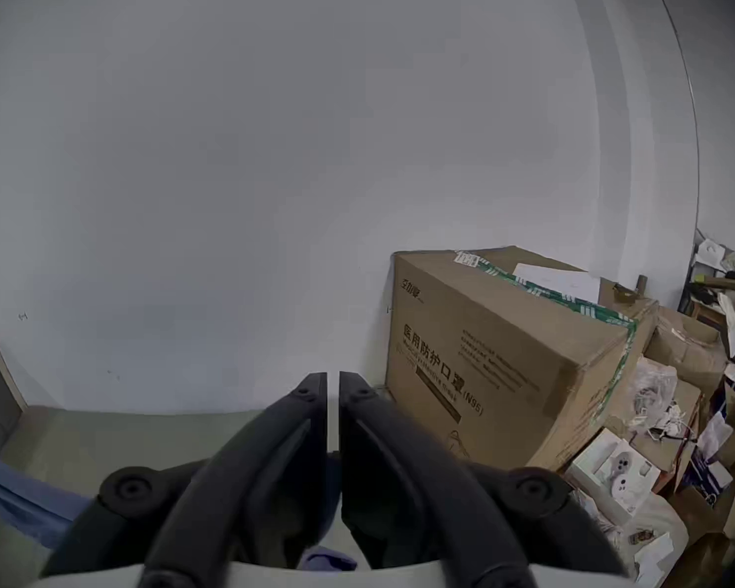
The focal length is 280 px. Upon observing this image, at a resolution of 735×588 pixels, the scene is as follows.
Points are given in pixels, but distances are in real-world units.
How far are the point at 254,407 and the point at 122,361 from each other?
45.7 cm

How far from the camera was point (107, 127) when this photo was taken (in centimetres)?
39.4

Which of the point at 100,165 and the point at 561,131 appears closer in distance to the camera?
the point at 100,165

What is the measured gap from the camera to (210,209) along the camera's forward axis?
591mm

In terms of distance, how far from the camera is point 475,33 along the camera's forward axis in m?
0.633

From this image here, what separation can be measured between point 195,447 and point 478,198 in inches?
46.85

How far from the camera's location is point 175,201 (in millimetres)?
548

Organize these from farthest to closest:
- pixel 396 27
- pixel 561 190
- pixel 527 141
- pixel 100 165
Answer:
pixel 561 190, pixel 527 141, pixel 396 27, pixel 100 165

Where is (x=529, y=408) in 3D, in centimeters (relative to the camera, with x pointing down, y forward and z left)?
(19.9, 41.1, -27.9)

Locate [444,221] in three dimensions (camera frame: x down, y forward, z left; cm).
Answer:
(-22.4, 86.1, -24.9)

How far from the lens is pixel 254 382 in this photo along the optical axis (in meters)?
0.817

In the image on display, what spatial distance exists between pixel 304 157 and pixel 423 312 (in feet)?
1.648

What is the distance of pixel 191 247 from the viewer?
0.606 meters

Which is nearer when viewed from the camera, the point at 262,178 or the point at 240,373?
the point at 262,178

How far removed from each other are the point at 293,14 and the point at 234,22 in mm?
157

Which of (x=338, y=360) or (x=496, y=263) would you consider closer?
(x=496, y=263)

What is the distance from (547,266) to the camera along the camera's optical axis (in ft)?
2.664

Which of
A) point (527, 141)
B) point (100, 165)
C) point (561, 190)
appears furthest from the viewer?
point (561, 190)

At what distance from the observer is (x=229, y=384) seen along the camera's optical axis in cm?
78.6

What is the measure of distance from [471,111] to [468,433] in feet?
3.003

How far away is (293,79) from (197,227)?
0.449 metres

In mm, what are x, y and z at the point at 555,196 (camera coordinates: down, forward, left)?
(-403, 1044, -863)

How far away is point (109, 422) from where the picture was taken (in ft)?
2.000
